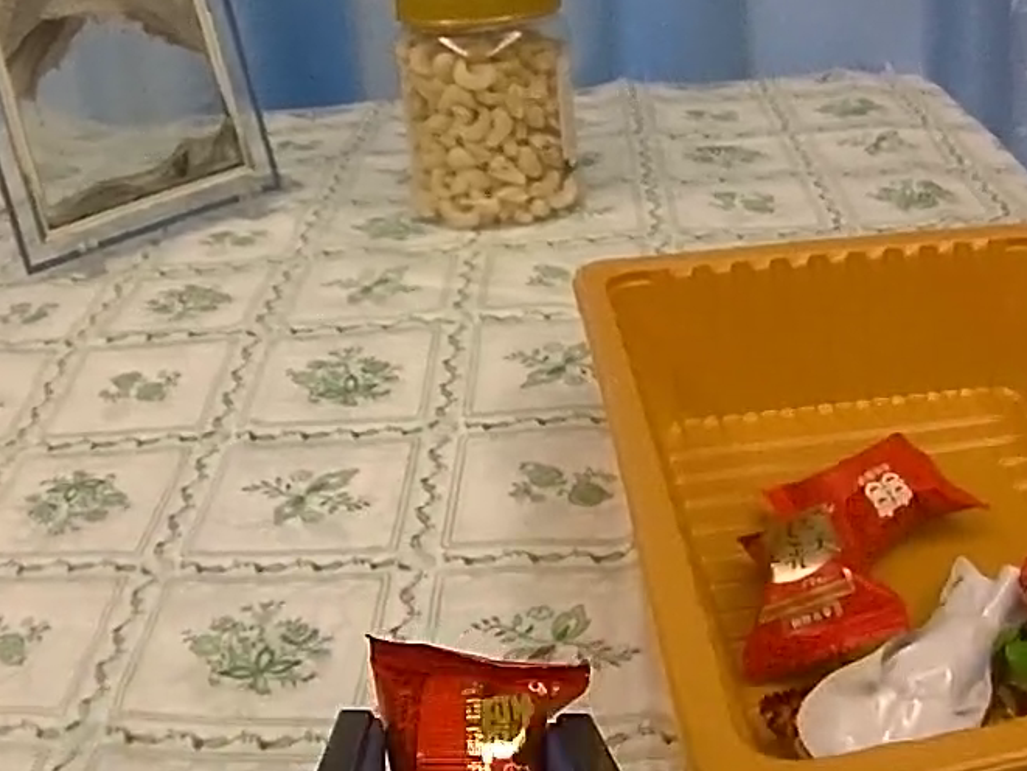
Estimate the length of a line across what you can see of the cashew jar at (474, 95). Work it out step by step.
True size ≈ 9.3 cm
Edges: (402, 102), (567, 87)
Size in pixels = √((567 - 402)² + (102 - 87)²) = 166 px
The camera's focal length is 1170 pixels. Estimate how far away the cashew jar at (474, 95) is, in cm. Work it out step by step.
Depth = focal length × true size / size in pixels = 1170 × 9.3 / 166 = 65.5 cm
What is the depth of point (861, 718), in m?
0.289
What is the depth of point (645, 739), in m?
0.332
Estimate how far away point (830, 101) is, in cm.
78.7
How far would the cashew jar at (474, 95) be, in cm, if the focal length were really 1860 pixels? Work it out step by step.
Depth = focal length × true size / size in pixels = 1860 × 9.3 / 166 = 104.2 cm
